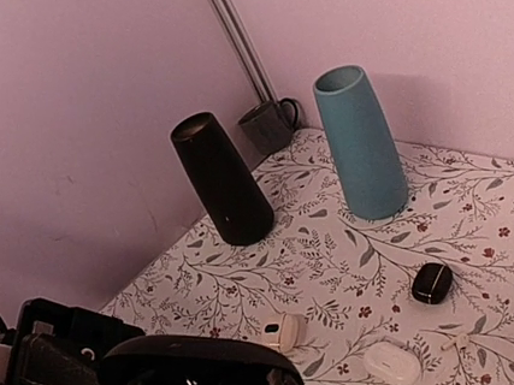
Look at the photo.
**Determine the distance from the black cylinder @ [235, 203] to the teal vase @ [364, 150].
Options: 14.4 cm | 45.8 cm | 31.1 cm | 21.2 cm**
21.2 cm

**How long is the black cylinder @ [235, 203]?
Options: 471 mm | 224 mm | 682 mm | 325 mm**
224 mm

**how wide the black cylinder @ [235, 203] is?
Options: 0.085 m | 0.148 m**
0.085 m

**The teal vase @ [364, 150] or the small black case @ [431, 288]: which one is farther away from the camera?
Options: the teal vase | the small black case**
the teal vase

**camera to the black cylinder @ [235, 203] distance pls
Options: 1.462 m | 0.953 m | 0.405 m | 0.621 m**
0.621 m

